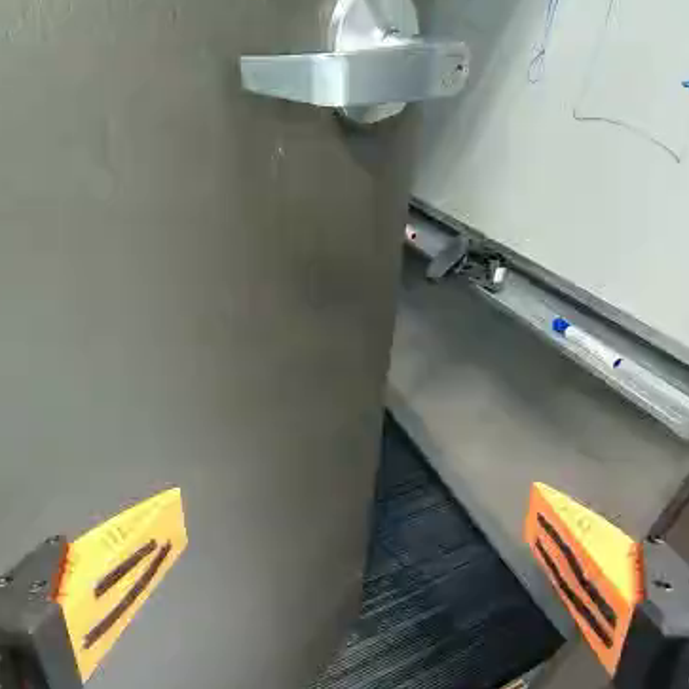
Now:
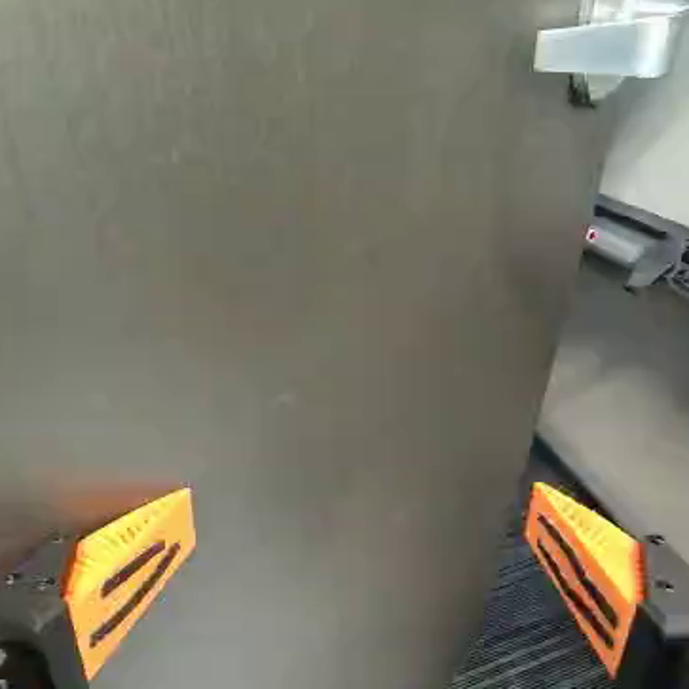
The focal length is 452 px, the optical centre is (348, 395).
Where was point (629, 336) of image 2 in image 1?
[459, 327]
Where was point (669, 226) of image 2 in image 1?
[458, 226]
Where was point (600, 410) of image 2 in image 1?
[441, 393]
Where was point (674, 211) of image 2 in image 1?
[468, 216]
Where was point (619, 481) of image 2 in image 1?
[454, 453]
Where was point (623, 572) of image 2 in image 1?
on the gripper
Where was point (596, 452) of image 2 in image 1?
[438, 430]
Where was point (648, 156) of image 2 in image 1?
[450, 169]
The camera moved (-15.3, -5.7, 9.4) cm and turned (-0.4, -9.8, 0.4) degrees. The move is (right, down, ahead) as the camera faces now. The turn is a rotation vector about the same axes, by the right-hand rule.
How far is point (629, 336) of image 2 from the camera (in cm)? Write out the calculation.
Match in image 1: (459, 327)
Lens distortion: small
Corrected for the turn = (459, 327) rotated by (0.4, 9.8, -0.4) degrees = (545, 318)
Parallax in x = 545 − 629 = -84 px
Pixels from centre = 545 − 348 = 197 px
Depth = (focal length × move right − pixels from centre × move ahead) / parallax = (452 × (-15.3) − 197 × 9.4) / (-84) = (-6915.6 − 1851.8) / (-84) = -8767.4 / (-84) = 104.4 cm
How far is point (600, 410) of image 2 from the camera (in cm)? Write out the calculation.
Match in image 1: (441, 393)
Lens distortion: small
Corrected for the turn = (441, 393) rotated by (0.4, 9.8, -0.4) degrees = (525, 389)
Parallax in x = 525 − 600 = -75 px
Pixels from centre = 525 − 348 = 177 px
Depth = (focal length × move right − pixels from centre × move ahead) / parallax = (452 × (-15.3) − 177 × 9.4) / (-75) = (-6915.6 − 1663.8) / (-75) = -8579.4 / (-75) = 114.4 cm
